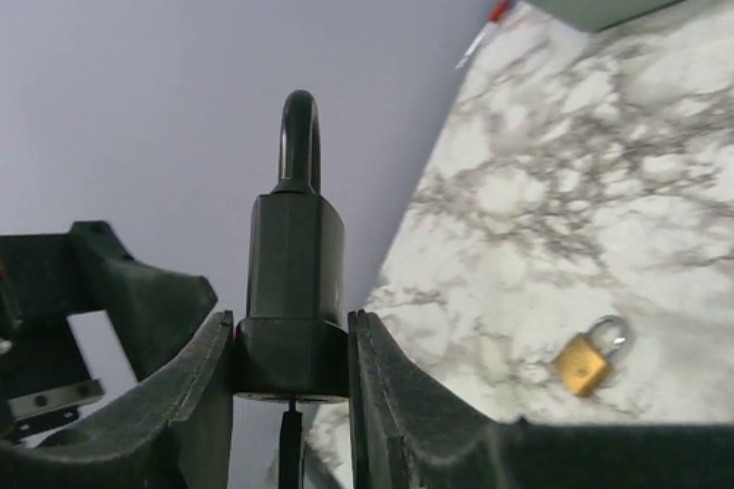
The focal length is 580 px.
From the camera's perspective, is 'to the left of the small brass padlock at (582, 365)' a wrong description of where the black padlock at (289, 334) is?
no
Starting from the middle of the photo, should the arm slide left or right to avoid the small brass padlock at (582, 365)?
left
